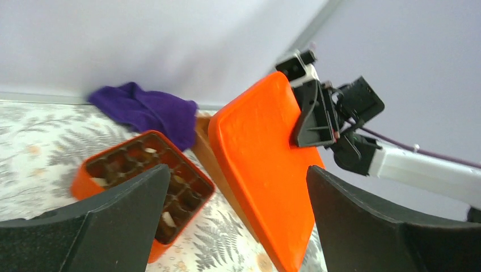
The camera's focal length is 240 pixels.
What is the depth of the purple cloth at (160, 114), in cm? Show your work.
Actual size: about 22.8 cm
Opposite edges: (100, 88), (194, 129)
Apparent size = sqrt((194 - 100)^2 + (129 - 88)^2) = 103 px
Distance from the camera = focal length * actual size / apparent size = 240 * 22.8 / 103 = 53.1 cm
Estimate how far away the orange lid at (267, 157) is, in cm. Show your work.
Actual size: about 18.2 cm
Opposite edges: (241, 94), (306, 247)
Apparent size = sqrt((306 - 241)^2 + (247 - 94)^2) = 166 px
Distance from the camera = focal length * actual size / apparent size = 240 * 18.2 / 166 = 26.3 cm
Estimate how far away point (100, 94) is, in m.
0.537
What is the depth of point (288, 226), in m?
0.256
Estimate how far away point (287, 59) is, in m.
0.393
